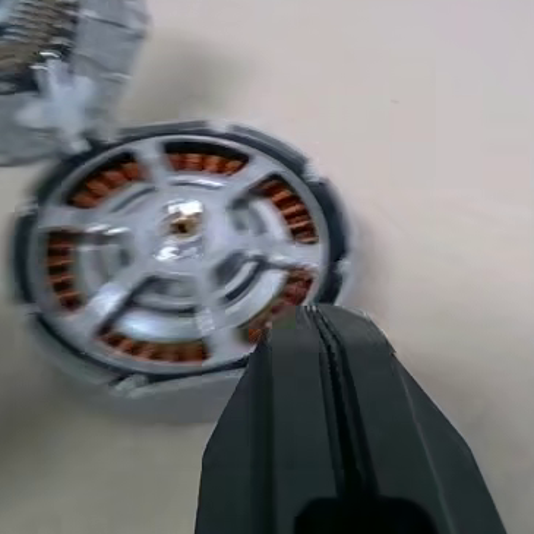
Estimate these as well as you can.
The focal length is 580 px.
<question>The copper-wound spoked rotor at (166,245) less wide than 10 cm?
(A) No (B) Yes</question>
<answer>(B)</answer>
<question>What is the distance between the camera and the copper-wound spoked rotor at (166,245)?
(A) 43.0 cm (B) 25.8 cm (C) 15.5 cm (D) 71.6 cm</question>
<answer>(C)</answer>
